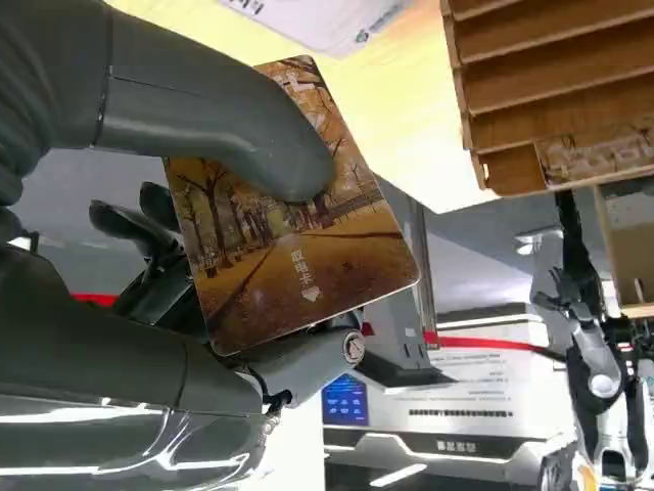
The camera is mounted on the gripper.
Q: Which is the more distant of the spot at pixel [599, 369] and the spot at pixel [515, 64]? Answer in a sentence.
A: Between the spot at pixel [599, 369] and the spot at pixel [515, 64], the object deeper in the scene is the spot at pixel [599, 369].
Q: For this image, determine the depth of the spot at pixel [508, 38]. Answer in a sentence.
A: From where the picture was taken, the spot at pixel [508, 38] is about 20.2 cm away.
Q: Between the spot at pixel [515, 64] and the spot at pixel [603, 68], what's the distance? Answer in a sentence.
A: Measured point to point, the spot at pixel [515, 64] and the spot at pixel [603, 68] are 3.9 cm apart.
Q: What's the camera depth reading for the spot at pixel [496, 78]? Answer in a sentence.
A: The range from the camera to the spot at pixel [496, 78] is 22.7 cm.
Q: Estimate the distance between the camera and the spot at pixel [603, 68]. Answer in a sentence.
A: The distance between the camera and the spot at pixel [603, 68] comes out to 20.5 cm.
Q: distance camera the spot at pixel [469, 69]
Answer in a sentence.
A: The z-distance from the camera to the spot at pixel [469, 69] is 23.5 cm.
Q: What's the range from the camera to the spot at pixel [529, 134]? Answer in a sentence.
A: The camera is separated from the spot at pixel [529, 134] by 23.8 cm.
